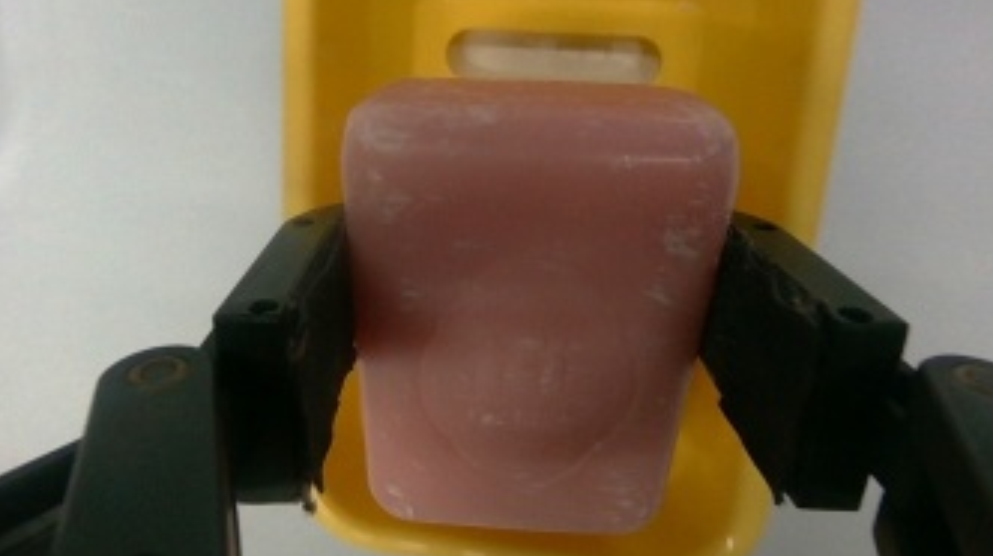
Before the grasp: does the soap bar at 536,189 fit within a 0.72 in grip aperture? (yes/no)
No.

